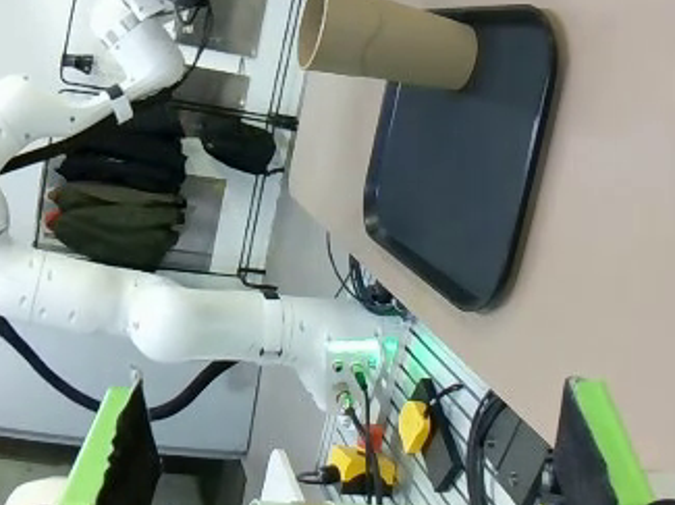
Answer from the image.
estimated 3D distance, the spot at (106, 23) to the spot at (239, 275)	363.6 cm
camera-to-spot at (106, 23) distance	112.2 cm
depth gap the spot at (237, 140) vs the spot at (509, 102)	360.2 cm
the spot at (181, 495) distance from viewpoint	544.5 cm
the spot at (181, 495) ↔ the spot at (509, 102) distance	537.8 cm
